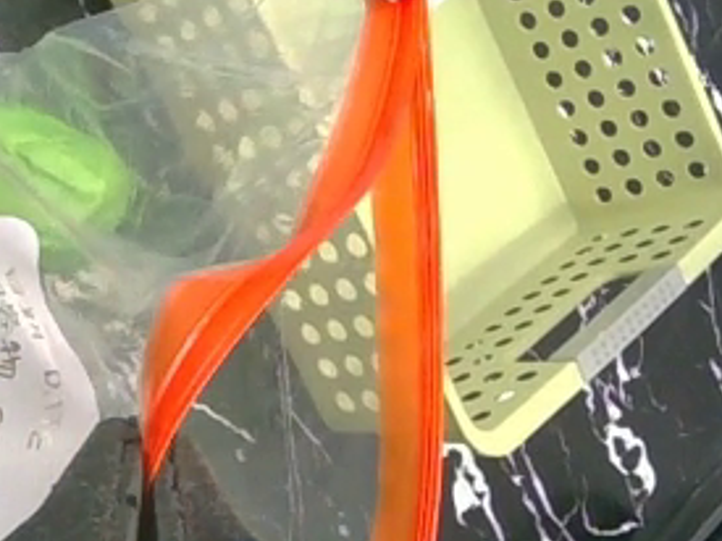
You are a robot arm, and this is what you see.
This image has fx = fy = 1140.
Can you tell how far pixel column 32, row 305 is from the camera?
Roughly 158 mm.

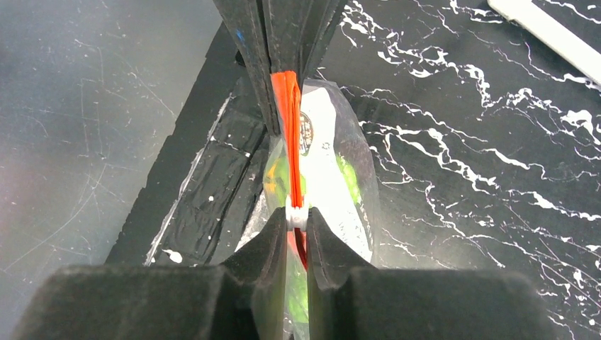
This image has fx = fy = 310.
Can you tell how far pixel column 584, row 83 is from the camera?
Roughly 414 mm.

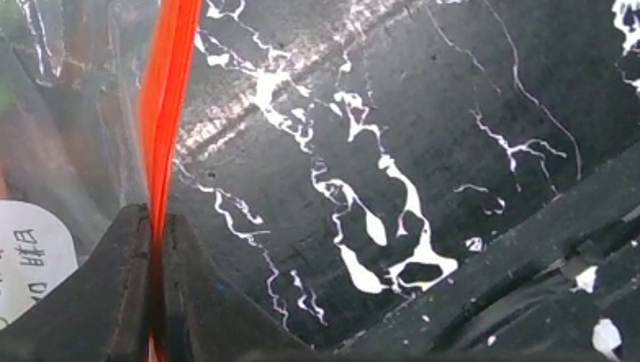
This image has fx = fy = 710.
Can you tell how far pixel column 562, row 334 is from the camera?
Roughly 335 mm.

